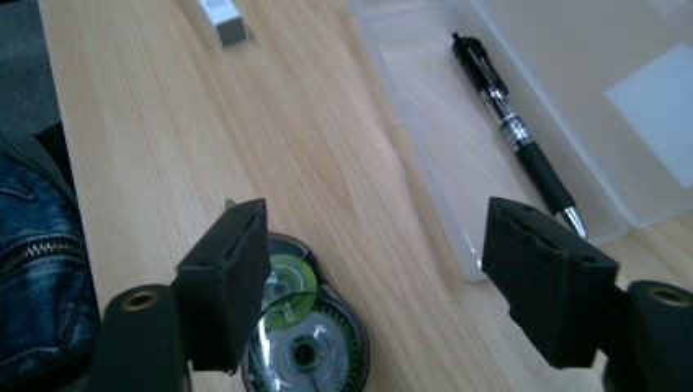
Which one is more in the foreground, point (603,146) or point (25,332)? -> point (25,332)
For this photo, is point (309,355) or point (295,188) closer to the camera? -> point (309,355)
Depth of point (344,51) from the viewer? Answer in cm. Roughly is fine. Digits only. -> 23
